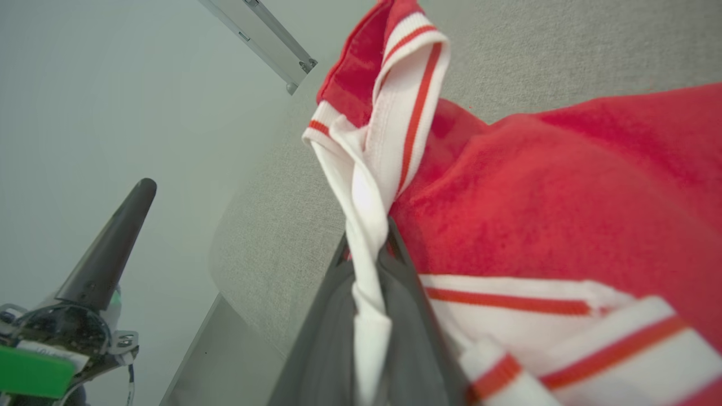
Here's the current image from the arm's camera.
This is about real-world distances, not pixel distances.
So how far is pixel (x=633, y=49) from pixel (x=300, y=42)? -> About 94.7 cm.
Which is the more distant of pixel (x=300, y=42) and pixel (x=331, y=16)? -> Pixel (x=300, y=42).
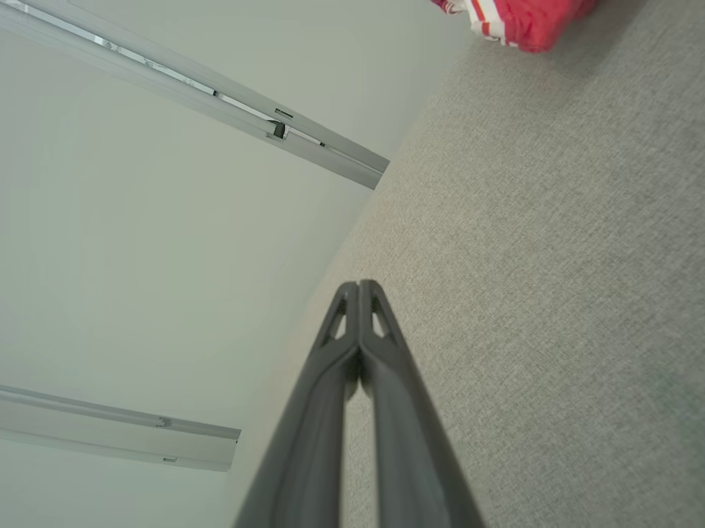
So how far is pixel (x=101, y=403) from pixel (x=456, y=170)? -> About 120.9 cm.
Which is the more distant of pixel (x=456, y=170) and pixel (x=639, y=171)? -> Pixel (x=456, y=170).
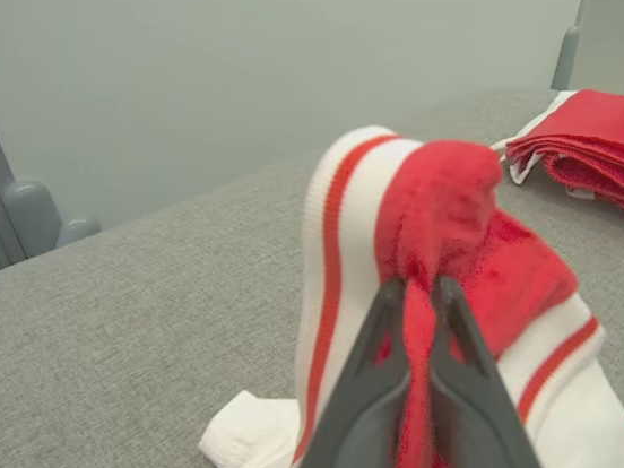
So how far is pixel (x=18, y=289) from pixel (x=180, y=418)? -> About 10.6 cm.
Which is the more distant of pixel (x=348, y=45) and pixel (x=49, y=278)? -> Pixel (x=348, y=45).
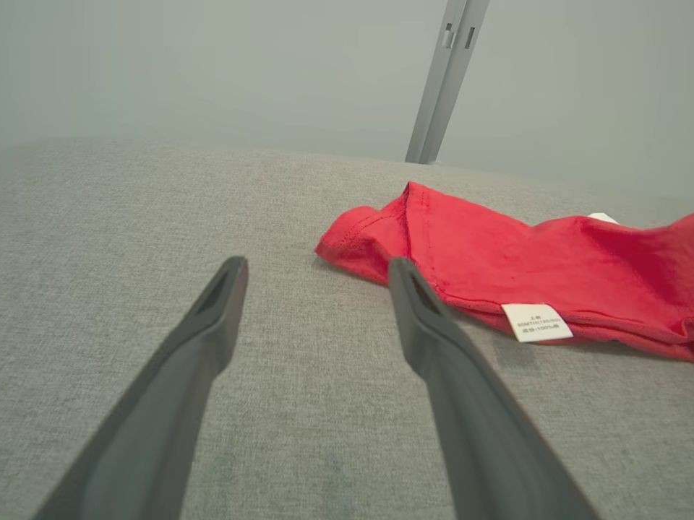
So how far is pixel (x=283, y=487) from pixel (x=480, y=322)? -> About 14.6 cm.
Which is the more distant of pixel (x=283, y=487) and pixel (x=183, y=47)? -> Pixel (x=183, y=47).
